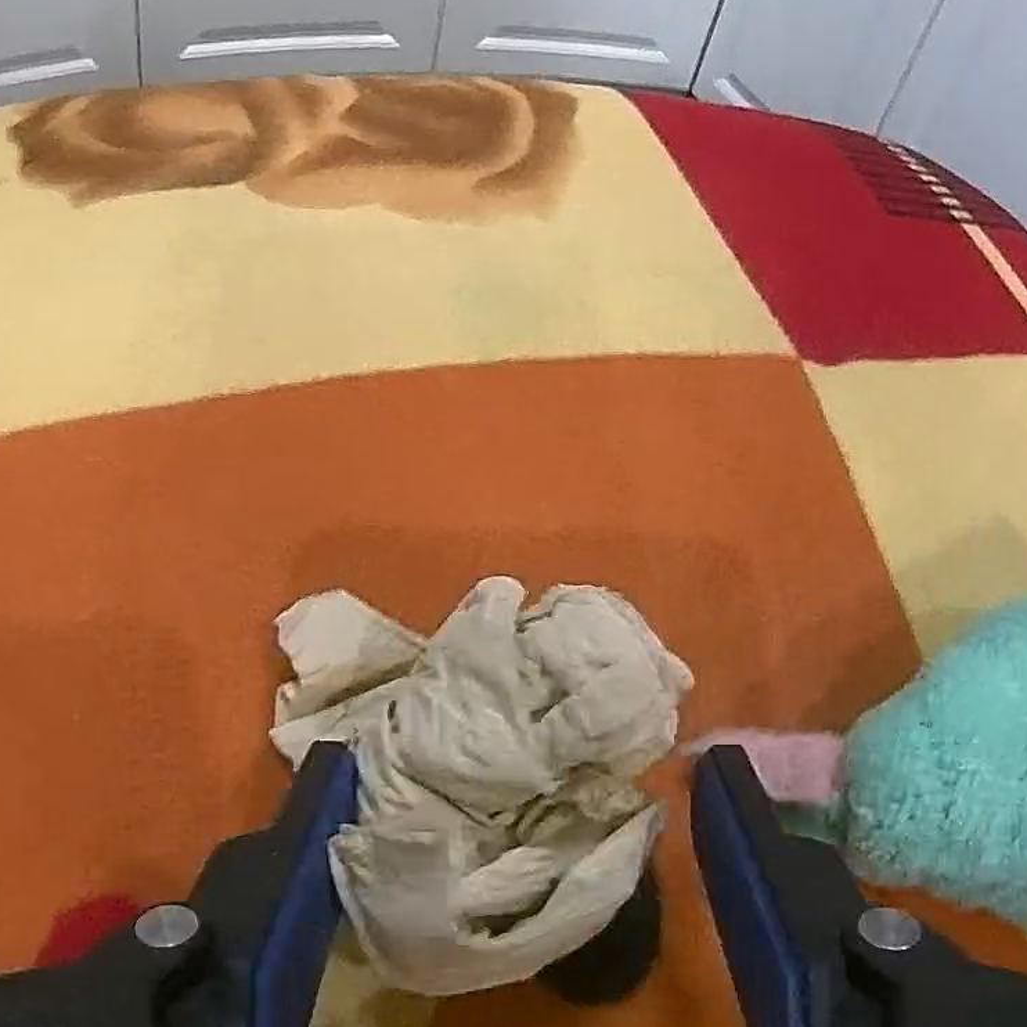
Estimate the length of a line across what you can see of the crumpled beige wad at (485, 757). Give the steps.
Real size ≈ 5.6 cm
Opposite edges: (470, 589), (507, 985)
Size in the image = √((507 - 470)² + (985 - 589)²) = 398 px
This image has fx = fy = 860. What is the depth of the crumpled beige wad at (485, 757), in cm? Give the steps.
Distance = focal length × real size / size in the image = 860 × 5.6 / 398 = 12.1 cm
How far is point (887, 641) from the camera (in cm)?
17.0
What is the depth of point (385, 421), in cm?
17.6
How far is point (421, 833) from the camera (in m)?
0.105
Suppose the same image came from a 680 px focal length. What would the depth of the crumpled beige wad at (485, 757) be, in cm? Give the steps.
Distance = focal length × real size / size in the image = 680 × 5.6 / 398 = 9.6 cm
